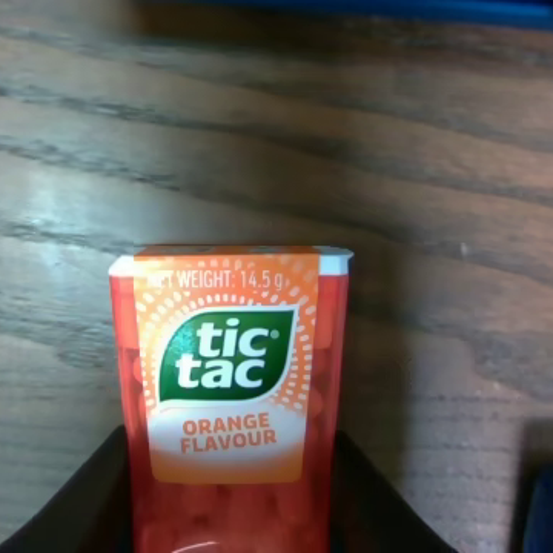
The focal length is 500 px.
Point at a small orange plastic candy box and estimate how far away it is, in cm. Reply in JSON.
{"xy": [229, 312], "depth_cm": 7.4}
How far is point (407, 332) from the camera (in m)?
0.097
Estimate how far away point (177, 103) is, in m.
0.090
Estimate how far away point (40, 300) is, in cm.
9.5
